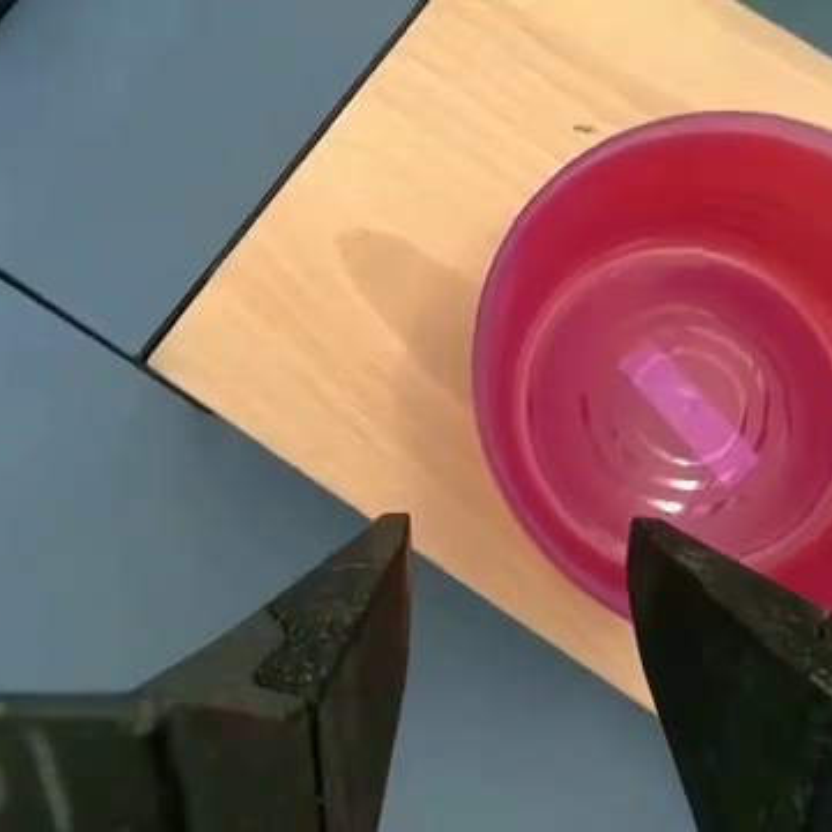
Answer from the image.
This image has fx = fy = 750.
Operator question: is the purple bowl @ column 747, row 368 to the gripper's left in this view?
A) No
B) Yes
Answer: A
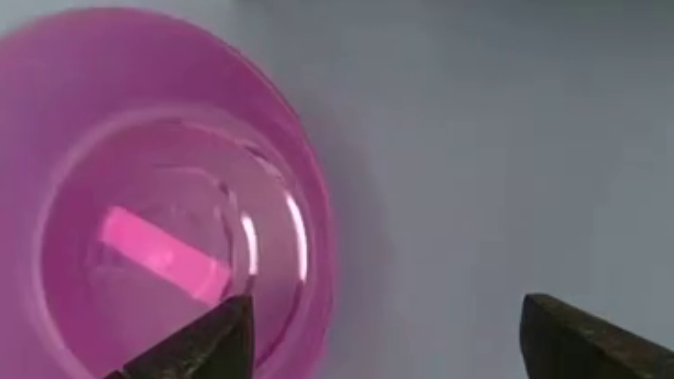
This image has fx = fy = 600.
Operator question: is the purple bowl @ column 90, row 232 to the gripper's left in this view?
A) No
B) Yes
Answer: B
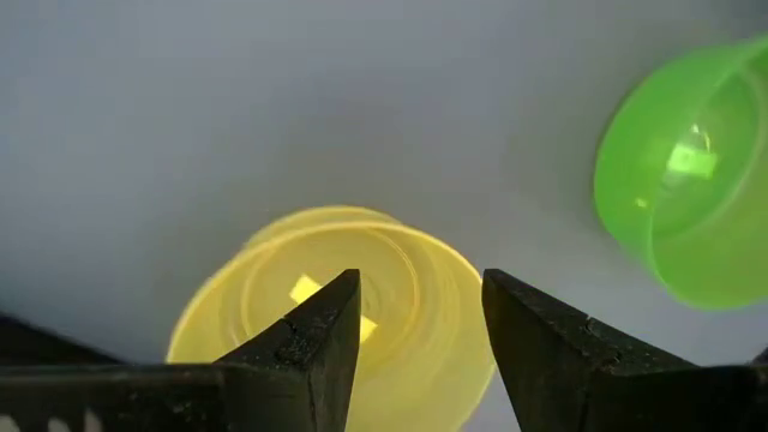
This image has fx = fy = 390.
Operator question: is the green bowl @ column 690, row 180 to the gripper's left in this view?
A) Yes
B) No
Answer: B
